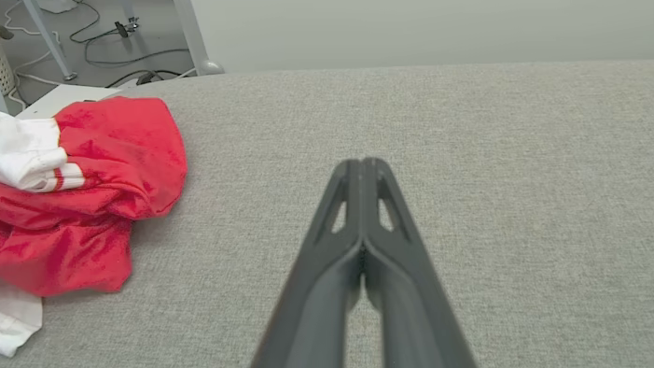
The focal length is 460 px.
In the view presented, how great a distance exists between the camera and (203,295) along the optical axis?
0.876 ft

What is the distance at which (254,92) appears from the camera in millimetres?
437

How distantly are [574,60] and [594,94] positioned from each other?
0.318 meters

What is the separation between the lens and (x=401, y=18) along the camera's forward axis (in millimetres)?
638

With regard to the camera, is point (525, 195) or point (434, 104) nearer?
point (525, 195)

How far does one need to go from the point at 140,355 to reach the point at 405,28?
21.77 inches

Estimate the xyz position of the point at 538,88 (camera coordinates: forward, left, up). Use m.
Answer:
(0.385, -0.185, 0.084)

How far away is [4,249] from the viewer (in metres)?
0.247

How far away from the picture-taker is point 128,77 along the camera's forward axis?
1194 millimetres

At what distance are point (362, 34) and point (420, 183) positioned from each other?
0.424 meters

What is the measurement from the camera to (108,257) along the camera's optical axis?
0.275 m

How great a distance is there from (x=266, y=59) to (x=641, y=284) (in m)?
0.613

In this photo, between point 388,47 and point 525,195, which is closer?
point 525,195

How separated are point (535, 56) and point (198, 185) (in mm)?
539

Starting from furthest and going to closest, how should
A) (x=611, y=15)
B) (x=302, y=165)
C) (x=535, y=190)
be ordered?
1. (x=611, y=15)
2. (x=302, y=165)
3. (x=535, y=190)

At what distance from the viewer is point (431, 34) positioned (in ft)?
2.123

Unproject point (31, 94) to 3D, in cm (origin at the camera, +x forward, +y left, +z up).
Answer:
(124.1, 80.9, 24.5)

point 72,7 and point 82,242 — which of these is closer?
point 82,242

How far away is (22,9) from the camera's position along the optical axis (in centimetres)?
176.4

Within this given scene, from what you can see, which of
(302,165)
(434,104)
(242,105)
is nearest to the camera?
(302,165)

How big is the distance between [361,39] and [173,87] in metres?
0.315

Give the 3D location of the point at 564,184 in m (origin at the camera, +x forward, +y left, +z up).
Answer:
(0.289, -0.154, 0.000)

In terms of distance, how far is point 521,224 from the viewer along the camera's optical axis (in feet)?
0.888
